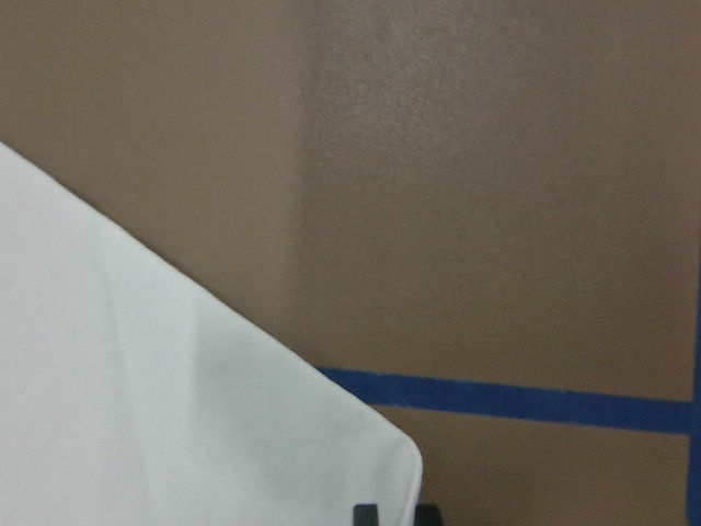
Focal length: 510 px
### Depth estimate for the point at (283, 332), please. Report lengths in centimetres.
16.8 centimetres

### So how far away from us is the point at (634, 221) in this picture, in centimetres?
16.3 centimetres

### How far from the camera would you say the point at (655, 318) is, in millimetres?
161 millimetres

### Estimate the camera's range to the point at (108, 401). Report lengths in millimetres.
169 millimetres

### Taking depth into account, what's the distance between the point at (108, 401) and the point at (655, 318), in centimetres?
18.0 centimetres

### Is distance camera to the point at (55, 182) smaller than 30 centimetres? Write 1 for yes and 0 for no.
1

